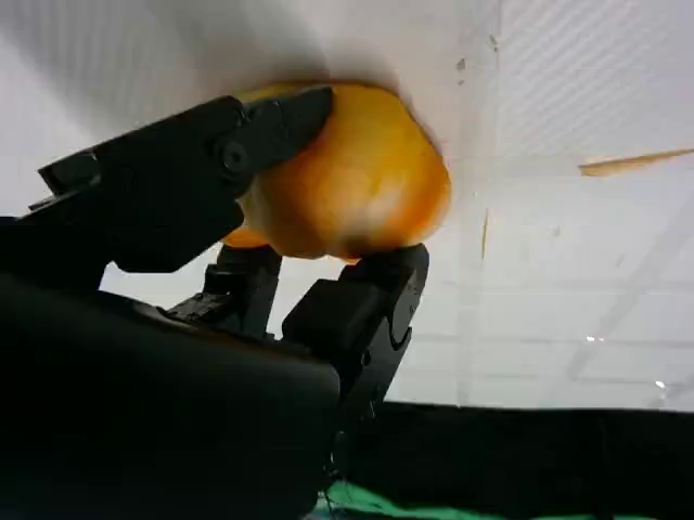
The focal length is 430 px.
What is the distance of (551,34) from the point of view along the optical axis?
0.118 m

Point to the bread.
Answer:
(358, 184)

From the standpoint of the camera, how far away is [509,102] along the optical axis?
0.454 feet

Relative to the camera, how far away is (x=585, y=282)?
225mm

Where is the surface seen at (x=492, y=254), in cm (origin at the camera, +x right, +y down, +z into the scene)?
(7.3, -0.5, 21.3)

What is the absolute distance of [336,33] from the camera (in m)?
0.126

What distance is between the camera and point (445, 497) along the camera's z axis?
691mm

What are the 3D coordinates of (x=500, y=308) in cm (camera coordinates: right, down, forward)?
(9.3, 2.7, 26.0)

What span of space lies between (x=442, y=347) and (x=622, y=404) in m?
0.211

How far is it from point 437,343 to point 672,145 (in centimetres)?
20.6

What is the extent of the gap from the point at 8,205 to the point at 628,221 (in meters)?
0.308

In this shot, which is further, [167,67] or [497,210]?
[497,210]

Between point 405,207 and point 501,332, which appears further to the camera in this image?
point 501,332

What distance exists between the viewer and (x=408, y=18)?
0.119 metres

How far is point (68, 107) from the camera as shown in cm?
16.6

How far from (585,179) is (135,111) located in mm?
176

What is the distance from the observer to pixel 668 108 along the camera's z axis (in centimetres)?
13.3

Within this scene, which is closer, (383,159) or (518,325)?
(383,159)
